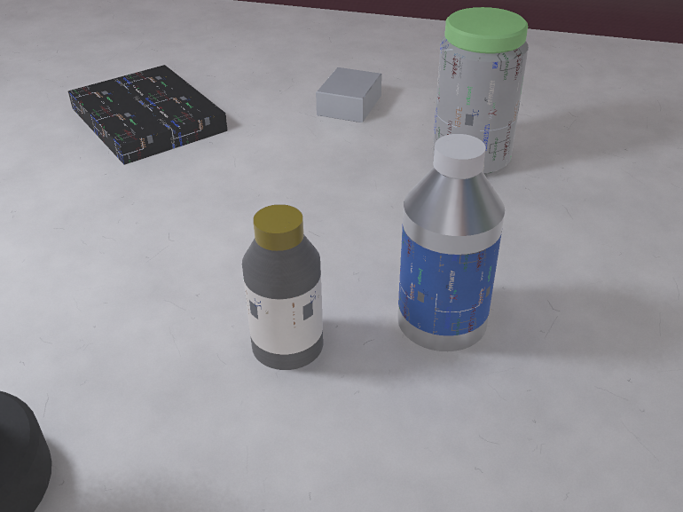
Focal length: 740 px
Need the closer of the bottle near <450, 248> and the box near <147, 113> to the camera.

The closer one is the bottle.

For this image, determine the depth of the block near <349, 94>.

It's about 746mm away.

The point at <203, 237> is further than the point at <401, 270> by how much?

Roughly 113mm.

For this image, determine the depth of the jar near <482, 80>.

It's about 610mm away.

Based on this photo, what's the distance between the box near <147, 113> and the block near <349, 94>?

About 202mm apart.

What's the straight distance from the jar near <482, 80> over to the bottle near <450, 248>?

Straight line: 222mm.

